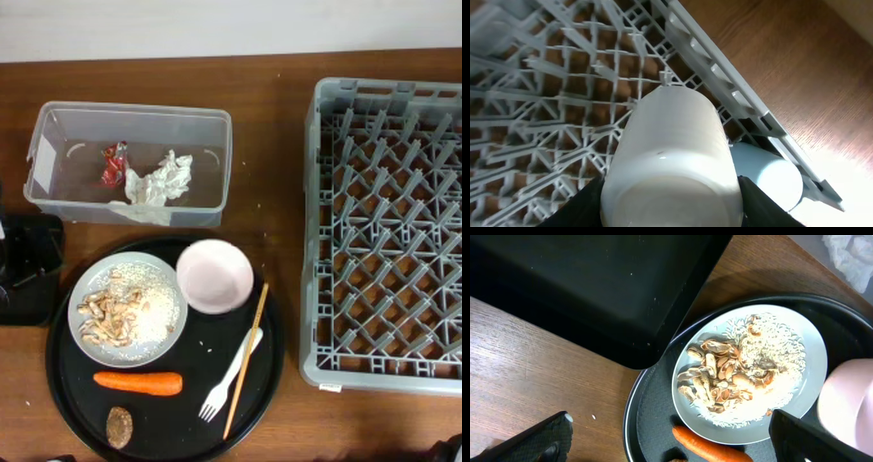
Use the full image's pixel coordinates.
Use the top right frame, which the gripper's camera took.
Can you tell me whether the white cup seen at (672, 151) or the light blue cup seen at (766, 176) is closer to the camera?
the white cup
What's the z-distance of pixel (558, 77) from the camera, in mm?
309 millimeters
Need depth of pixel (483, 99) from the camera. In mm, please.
307 millimeters
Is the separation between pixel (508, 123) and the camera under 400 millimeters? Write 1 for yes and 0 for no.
1
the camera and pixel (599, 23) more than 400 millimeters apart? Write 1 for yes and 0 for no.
0
